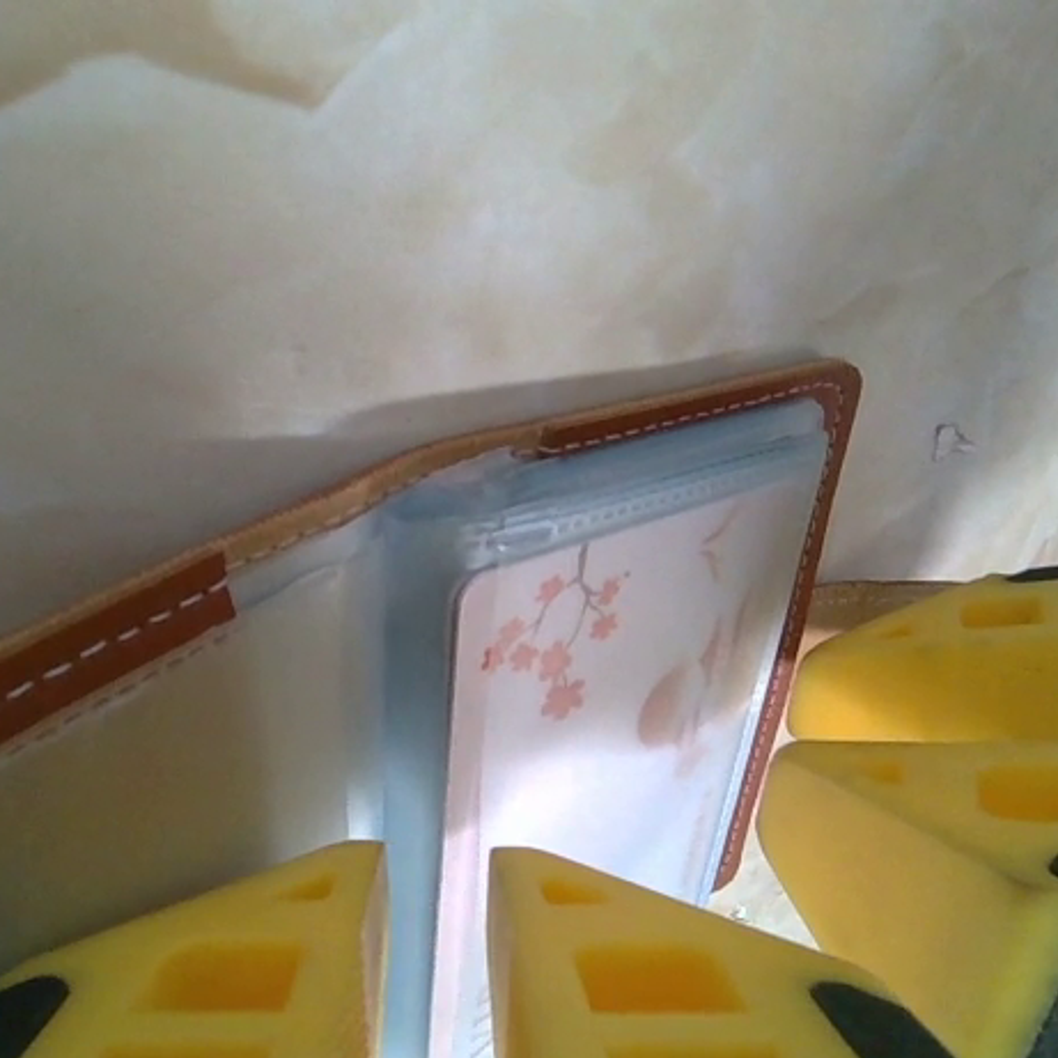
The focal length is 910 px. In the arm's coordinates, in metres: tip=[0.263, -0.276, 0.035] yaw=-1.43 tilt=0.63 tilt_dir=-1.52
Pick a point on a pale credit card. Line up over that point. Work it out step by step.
Pale credit card: at (597, 691)
Going straight down, the gripper lands at: (401, 845)
Offset right in the image ≈ 0.028 m
Offset up in the image ≈ 0.010 m
Image right, in the arm's axes = (cos(yaw), sin(yaw)) = (cos(-1.43), sin(-1.43)) = (0.140, -0.990)
Image up, in the arm's axes = (-sin(yaw), cos(yaw)) = (0.990, 0.140)
Move = offset right × image right + offset up × image up = 0.028 × (0.140, -0.990) + 0.010 × (0.990, 0.140) = (0.014, -0.026) m
Goal = tip + move = (0.263, -0.276) + (0.014, -0.026) = (0.277, -0.302) m
Length of the move = √(0.014² + (-0.026)²) = 0.030 m
Lined up to begin with (within 0.02 m)? 0.030 ≥ 0.02, so no
